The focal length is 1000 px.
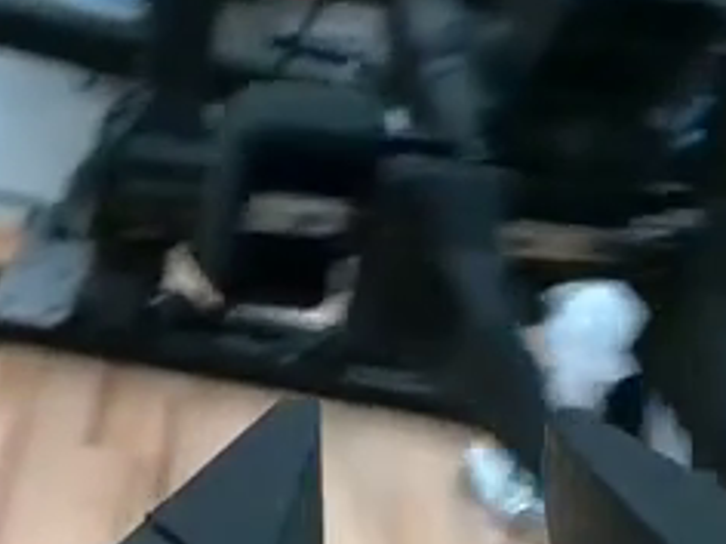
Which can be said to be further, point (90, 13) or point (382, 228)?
point (90, 13)

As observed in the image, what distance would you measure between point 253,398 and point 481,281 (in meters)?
0.451

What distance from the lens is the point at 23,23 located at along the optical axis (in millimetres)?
907

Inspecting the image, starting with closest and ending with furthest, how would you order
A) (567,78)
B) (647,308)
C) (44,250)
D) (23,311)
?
(567,78)
(647,308)
(23,311)
(44,250)

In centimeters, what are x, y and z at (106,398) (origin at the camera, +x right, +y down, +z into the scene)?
(-16.1, 7.9, 62.4)

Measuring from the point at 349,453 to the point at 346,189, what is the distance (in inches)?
16.27

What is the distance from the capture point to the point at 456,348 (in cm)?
24.2

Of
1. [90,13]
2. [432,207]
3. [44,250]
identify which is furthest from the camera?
[90,13]

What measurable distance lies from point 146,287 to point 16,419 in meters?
0.133

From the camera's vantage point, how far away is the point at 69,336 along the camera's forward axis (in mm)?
655

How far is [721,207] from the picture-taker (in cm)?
26.6

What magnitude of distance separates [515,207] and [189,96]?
374 millimetres

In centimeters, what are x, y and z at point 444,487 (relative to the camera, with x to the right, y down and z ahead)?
(5.1, 13.6, 63.2)

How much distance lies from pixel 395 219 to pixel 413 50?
8.9 cm

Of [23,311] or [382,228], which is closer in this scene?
[382,228]

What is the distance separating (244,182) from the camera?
239 mm

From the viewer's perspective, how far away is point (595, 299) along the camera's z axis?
0.579 meters

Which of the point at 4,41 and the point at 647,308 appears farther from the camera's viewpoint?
the point at 4,41

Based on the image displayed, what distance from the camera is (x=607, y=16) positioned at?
9.53 inches

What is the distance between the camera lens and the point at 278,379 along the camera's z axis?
677 mm

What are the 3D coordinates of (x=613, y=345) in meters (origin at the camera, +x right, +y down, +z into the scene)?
(0.144, 0.043, 0.577)

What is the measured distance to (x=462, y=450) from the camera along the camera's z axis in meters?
0.673

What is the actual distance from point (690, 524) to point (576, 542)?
0.019 meters
